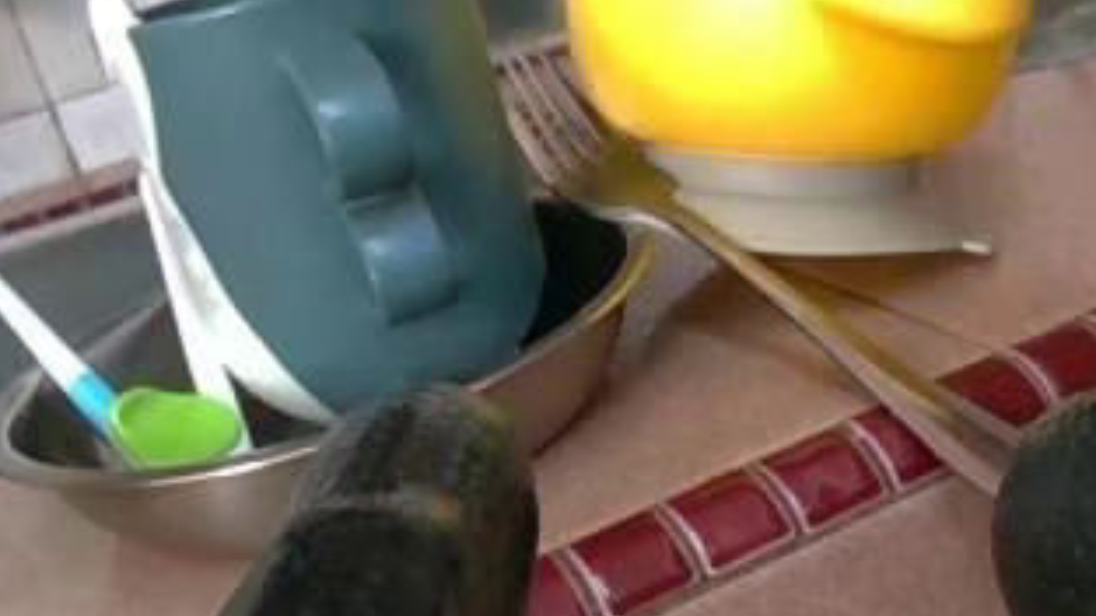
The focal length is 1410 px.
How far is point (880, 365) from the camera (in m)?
0.27
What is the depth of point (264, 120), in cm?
27.1
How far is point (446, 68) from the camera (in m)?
0.29
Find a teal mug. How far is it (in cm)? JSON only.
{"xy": [341, 169], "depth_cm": 24.9}
